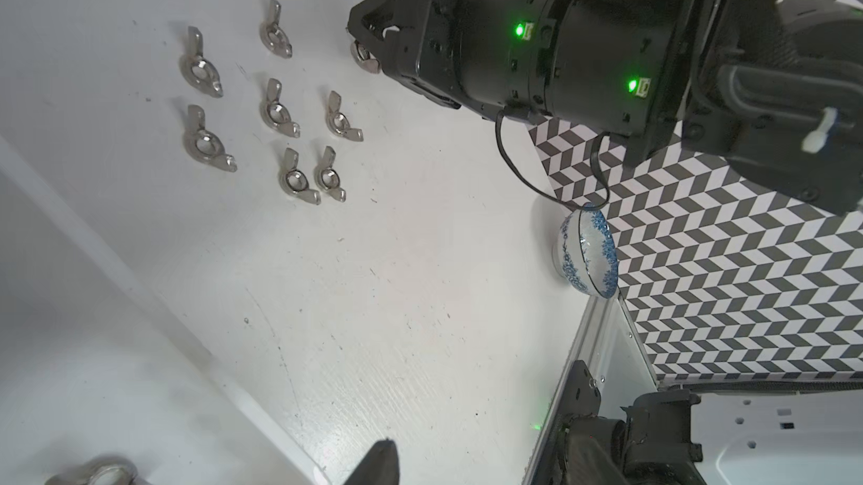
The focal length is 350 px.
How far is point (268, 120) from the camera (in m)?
0.20
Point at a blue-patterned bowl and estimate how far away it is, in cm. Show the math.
Position in the image: (575, 258)
Edge pixels: (583, 292), (588, 210)
Span in the image = √((588 - 583)² + (292 - 210)²) = 82 px
Actual span ≈ 10.1 cm
Depth = focal length × actual span / span in the image = 350 × 10.1 / 82 = 43.1 cm
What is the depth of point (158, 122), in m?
0.17
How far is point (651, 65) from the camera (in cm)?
14.7
